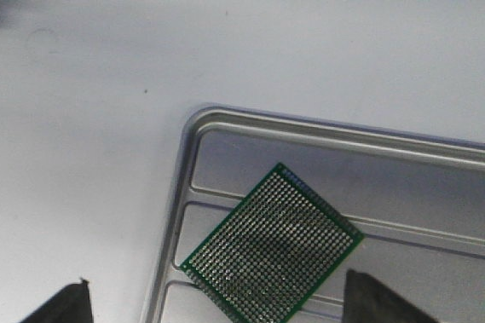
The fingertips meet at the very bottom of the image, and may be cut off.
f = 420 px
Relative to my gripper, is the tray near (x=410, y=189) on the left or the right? right
